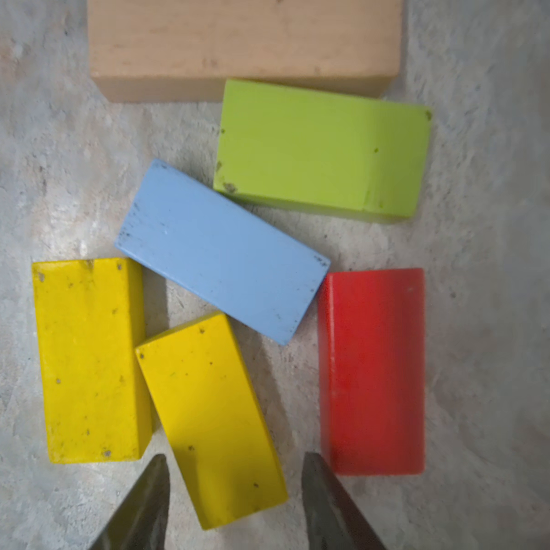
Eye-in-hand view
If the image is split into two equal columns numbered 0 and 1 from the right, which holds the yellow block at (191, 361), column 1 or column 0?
column 1
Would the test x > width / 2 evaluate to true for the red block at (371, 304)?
yes
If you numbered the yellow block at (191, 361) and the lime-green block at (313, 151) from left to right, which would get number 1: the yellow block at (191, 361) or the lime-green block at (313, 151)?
the yellow block
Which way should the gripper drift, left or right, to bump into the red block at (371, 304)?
right
